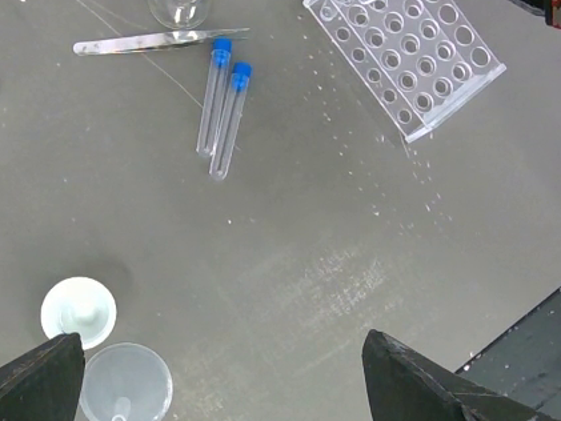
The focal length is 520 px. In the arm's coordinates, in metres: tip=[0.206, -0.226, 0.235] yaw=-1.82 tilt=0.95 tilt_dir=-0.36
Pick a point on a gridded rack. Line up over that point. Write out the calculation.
Gridded rack: at (392, 19)
Spot straight below the gripper: (177, 329)
Gap right in the picture ~ 0.162 m
Gap up in the picture ~ 0.236 m
Picture right, in the arm's axes = (cos(yaw), sin(yaw)) = (cos(-1.82), sin(-1.82)) = (-0.247, -0.969)
Picture up, in the arm's axes = (-sin(yaw), cos(yaw)) = (0.969, -0.247)
Move = gap right * picture right + gap up * picture up = 0.162 * (-0.247, -0.969) + 0.236 * (0.969, -0.247) = (0.189, -0.215) m
Goal = tip + move = (0.206, -0.226) + (0.189, -0.215) = (0.395, -0.441) m
Distance to move = sqrt(0.189**2 + (-0.215)**2) = 0.286 m
Already lined up (within 0.02 m)? 0.286 >= 0.02, so no
